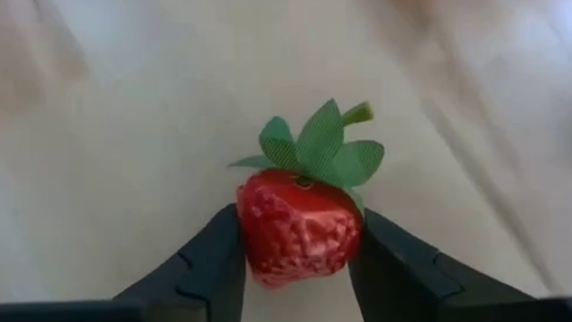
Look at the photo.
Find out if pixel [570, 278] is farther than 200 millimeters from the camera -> Nope.
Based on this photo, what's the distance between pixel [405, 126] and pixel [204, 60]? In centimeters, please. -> Straight line: 6.9 centimeters.
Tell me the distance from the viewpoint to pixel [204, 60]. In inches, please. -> Approximately 4.8 inches.
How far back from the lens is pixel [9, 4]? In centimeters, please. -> I'd say 12.2 centimeters.
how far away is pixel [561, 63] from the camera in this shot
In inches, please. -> Approximately 4.9 inches.
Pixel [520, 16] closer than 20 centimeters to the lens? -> Yep.
